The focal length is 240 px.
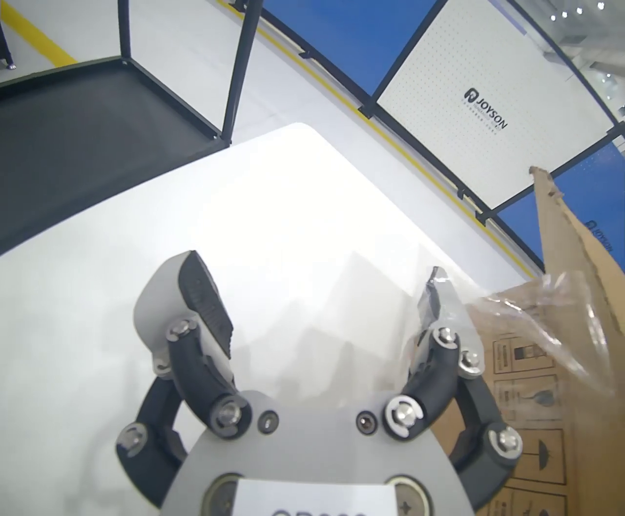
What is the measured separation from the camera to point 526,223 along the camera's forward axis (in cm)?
205.5

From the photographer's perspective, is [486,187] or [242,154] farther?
[486,187]

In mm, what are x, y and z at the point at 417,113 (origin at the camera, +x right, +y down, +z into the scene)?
(818, -1200, 1878)

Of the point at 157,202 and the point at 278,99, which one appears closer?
the point at 157,202

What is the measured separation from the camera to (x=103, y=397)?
0.505ft

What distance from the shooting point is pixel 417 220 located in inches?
63.91

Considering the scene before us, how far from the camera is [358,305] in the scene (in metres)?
0.30

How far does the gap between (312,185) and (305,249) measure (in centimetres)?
11.7

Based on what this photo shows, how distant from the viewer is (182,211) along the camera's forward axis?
24.4 cm

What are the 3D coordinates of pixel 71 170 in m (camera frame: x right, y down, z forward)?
(-0.462, -0.164, 0.402)

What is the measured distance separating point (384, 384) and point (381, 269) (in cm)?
15.2

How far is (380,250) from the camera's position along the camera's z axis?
14.22 inches

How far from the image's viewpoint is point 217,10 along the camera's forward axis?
66.77 inches

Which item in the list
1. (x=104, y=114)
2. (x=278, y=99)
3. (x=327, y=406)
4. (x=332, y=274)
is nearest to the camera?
(x=327, y=406)

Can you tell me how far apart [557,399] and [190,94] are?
1.62 m

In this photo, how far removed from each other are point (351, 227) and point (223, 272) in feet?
0.65

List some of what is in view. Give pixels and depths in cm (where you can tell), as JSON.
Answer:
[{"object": "cardboard box", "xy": [569, 270]}, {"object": "white table", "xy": [244, 195], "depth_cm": 29.0}, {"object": "black metal rack", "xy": [97, 128], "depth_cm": 45.9}]

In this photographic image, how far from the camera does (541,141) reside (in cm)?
161.7
